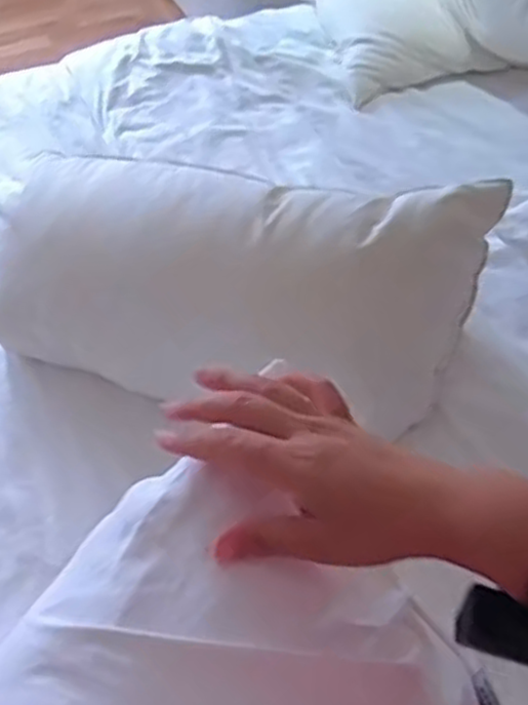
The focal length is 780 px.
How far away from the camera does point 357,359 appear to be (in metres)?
1.019

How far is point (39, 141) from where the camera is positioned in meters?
1.475

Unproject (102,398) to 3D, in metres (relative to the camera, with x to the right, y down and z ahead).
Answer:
(-0.220, 0.062, 1.043)

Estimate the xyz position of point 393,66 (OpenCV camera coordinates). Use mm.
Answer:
(266, -592, 1606)

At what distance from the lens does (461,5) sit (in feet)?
5.102

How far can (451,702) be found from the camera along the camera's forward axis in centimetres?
45.8

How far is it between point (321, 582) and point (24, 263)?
2.261 ft

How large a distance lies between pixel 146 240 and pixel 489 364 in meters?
0.530

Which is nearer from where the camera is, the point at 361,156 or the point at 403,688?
the point at 403,688

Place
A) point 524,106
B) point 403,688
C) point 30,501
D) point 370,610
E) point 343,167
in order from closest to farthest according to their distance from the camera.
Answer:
1. point 403,688
2. point 370,610
3. point 30,501
4. point 343,167
5. point 524,106

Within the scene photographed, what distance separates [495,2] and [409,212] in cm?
75.4

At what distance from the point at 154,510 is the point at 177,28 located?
5.003 feet

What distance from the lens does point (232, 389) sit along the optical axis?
1.501ft

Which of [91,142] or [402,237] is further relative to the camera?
[91,142]

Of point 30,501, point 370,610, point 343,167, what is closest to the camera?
point 370,610

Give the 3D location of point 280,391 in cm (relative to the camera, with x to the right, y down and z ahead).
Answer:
(0.9, 2.2, 45.0)

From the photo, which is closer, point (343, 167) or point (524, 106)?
point (343, 167)

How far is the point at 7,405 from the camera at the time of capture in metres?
1.102

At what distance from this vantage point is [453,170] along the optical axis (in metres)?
1.501

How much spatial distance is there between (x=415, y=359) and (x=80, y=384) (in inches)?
18.31

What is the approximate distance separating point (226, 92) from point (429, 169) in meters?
0.436

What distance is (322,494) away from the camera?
1.359 ft

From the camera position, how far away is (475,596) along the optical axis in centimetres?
43.7
